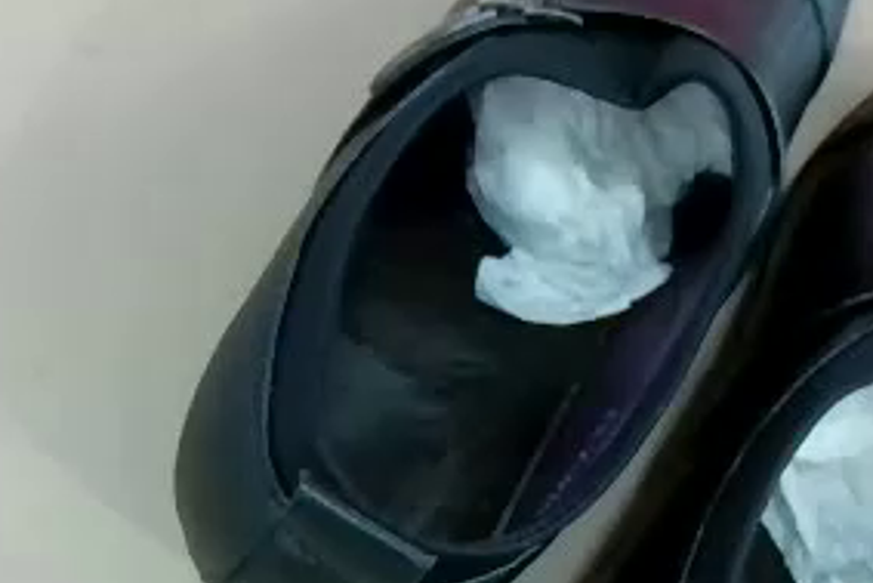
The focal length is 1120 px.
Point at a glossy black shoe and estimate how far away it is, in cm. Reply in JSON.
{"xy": [393, 439], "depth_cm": 23.2}
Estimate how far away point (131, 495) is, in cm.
25.7
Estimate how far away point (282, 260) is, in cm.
19.5
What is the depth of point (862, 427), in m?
0.224
